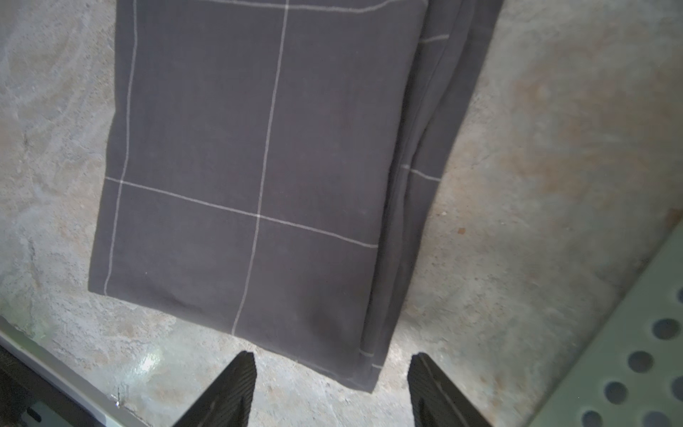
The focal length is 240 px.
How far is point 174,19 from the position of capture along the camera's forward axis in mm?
135

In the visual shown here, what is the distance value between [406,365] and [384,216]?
3.20 inches

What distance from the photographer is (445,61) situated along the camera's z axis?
113 millimetres

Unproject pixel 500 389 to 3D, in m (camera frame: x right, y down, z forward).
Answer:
(0.090, 0.083, 0.128)

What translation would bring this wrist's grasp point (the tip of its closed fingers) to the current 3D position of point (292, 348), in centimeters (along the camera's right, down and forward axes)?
(-2.4, 1.7, 4.3)

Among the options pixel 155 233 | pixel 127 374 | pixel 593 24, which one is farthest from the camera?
pixel 127 374

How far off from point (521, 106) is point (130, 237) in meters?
0.237

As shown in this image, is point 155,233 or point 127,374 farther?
point 127,374

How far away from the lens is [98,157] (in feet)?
0.546

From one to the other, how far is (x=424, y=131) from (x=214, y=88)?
0.114 metres

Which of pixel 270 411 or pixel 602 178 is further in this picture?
pixel 270 411

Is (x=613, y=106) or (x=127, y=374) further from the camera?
(x=127, y=374)

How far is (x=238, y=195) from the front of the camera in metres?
0.130

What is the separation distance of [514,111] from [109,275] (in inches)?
10.31

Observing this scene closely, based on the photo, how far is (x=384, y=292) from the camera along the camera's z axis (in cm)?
13.0

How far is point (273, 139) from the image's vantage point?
12.3 centimetres

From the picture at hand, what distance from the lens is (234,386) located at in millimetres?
71

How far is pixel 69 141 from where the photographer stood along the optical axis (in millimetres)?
173

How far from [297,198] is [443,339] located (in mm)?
107

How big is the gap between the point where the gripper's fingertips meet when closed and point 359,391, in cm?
6.7

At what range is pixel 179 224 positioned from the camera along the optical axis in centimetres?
14.1

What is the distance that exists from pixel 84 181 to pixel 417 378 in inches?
9.42

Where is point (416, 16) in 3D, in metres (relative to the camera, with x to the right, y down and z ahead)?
(0.037, -0.085, 0.106)

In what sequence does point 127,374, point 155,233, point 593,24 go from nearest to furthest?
1. point 593,24
2. point 155,233
3. point 127,374

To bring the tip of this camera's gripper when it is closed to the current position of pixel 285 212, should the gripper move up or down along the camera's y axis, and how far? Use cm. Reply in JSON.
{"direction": "up", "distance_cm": 5.5}

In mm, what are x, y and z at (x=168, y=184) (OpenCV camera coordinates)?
(-97, -21, 141)

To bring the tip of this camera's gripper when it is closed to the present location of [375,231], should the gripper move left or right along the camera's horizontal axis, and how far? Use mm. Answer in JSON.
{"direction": "right", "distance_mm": 21}
